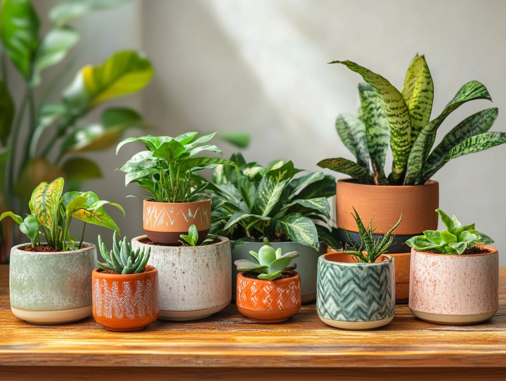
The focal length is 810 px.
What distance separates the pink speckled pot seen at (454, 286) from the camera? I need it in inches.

The camera is 48.8 inches from the pink speckled pot seen at (454, 286).

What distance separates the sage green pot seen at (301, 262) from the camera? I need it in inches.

The camera is 54.1 inches from the sage green pot seen at (301, 262).

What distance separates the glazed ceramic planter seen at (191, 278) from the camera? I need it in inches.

The camera is 50.1 inches from the glazed ceramic planter seen at (191, 278).

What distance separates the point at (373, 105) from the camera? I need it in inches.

The camera is 55.9 inches from the point at (373, 105).

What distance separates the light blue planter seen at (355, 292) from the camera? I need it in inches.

The camera is 47.6 inches from the light blue planter seen at (355, 292).

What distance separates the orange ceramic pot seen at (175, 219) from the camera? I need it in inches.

The camera is 50.2 inches from the orange ceramic pot seen at (175, 219).

